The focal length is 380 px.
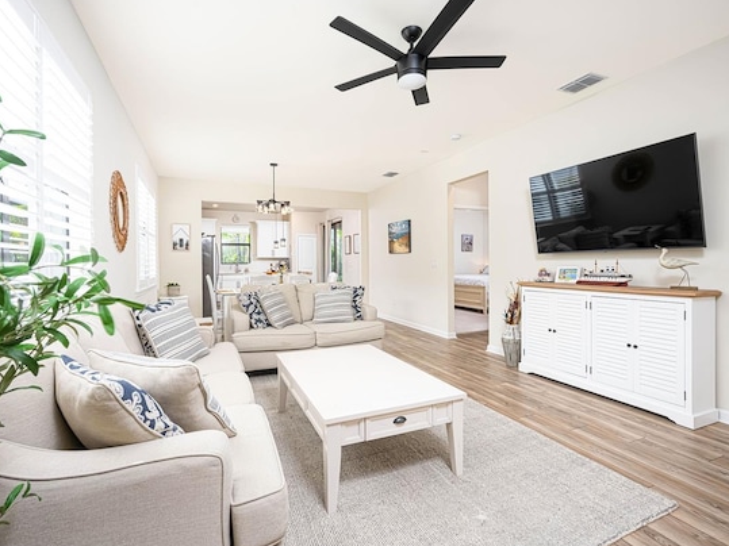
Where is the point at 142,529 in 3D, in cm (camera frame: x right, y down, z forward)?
(-57, 66, 98)

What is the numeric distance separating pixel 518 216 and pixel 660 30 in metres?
2.03

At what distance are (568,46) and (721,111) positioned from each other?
1167mm

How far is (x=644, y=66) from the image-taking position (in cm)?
298

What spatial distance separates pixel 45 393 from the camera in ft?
3.81

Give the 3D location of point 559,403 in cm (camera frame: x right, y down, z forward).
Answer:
(156, 104, 304)

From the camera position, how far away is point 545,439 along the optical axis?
7.93 ft

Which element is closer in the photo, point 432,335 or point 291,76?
point 291,76

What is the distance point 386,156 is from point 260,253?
5.80m

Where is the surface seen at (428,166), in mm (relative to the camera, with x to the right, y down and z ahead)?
(990, -1656, 5903)

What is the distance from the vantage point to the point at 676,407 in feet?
8.73

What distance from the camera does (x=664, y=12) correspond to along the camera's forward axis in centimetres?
232

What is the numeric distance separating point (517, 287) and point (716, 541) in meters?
2.90

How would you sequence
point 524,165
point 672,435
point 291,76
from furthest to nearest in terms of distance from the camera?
1. point 524,165
2. point 291,76
3. point 672,435

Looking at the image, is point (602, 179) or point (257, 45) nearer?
point (257, 45)

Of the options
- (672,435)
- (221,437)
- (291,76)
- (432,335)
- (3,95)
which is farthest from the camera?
(432,335)

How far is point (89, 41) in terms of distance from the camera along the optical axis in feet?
8.18

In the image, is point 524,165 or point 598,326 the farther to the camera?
point 524,165

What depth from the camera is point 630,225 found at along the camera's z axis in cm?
312

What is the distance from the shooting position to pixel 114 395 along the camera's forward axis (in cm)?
105

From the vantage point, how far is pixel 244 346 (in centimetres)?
368

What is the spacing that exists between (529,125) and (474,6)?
219 centimetres

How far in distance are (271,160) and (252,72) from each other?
245 cm
